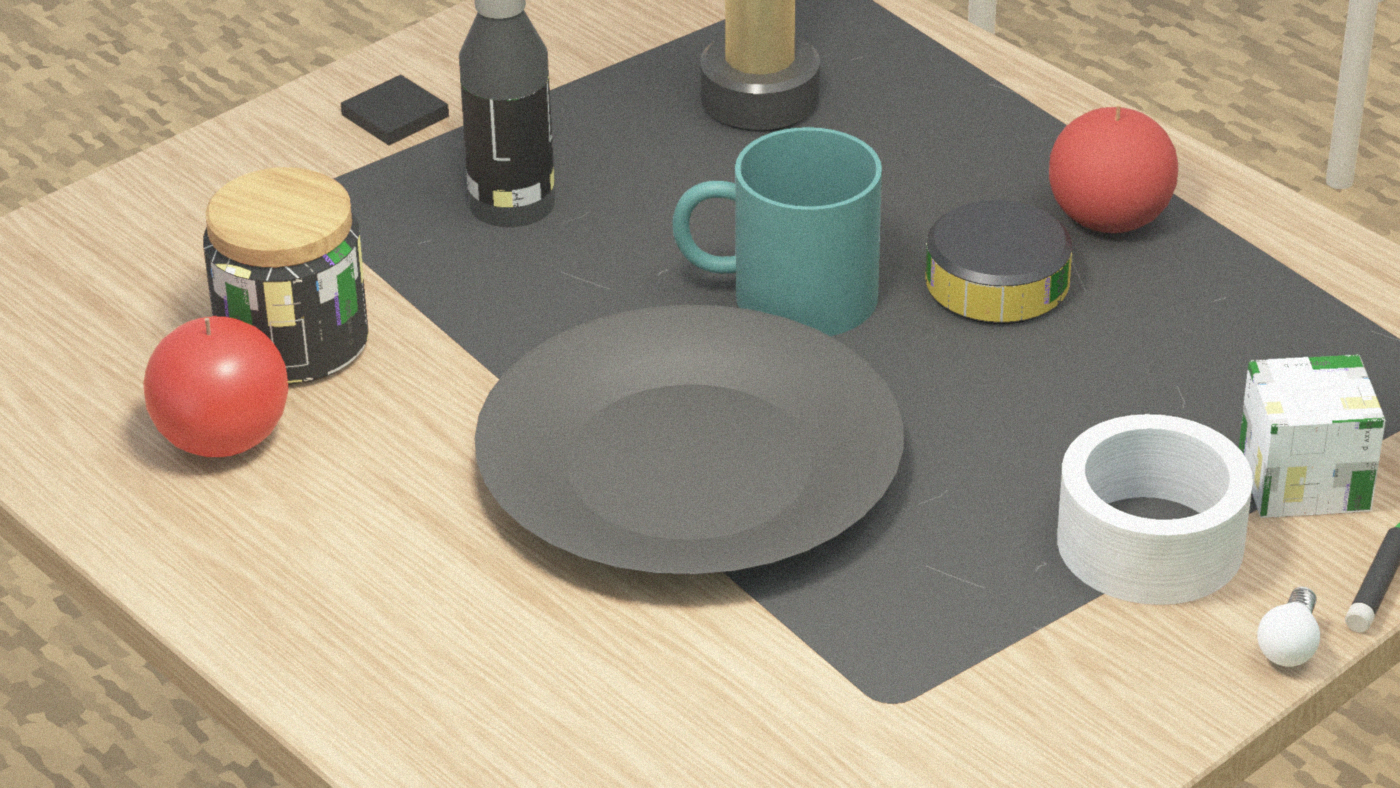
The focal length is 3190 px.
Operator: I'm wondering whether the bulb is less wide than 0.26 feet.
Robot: yes
